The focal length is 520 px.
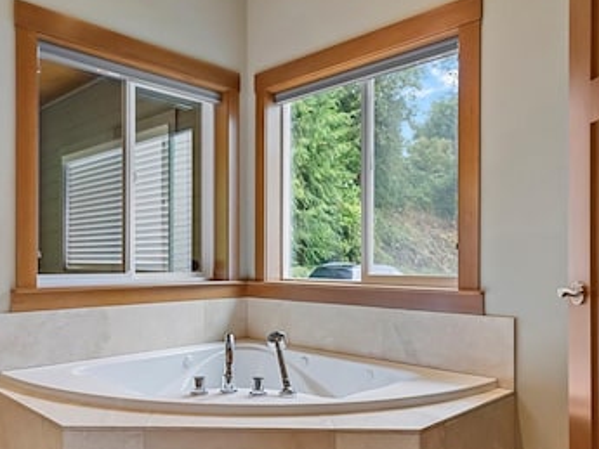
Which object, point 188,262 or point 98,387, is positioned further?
point 188,262

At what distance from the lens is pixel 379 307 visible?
259 centimetres

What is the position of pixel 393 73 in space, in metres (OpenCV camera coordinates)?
(0.45, -0.75, 2.72)

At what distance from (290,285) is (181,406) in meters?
1.36

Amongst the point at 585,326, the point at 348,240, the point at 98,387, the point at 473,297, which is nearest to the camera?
the point at 585,326

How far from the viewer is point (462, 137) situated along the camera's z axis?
2.38 m

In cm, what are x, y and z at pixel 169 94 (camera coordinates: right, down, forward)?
(-76, -75, 297)

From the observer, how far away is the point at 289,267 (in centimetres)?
317

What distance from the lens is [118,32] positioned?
8.45 feet

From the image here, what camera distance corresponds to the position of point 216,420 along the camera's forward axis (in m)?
1.61

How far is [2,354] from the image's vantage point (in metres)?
2.06

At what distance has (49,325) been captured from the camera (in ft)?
7.28

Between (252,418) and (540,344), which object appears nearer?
(252,418)

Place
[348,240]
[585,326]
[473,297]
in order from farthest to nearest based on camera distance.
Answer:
1. [348,240]
2. [473,297]
3. [585,326]

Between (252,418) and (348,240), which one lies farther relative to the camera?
(348,240)

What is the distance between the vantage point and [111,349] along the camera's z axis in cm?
244

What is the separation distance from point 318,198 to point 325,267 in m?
0.40

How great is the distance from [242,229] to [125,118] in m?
0.95

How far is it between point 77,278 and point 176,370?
2.22 feet

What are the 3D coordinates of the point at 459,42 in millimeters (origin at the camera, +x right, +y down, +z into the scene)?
(676, -789, 2393)

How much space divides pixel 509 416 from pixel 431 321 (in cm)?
47

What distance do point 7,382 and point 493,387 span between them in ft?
6.40

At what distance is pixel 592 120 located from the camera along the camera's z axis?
1.43m
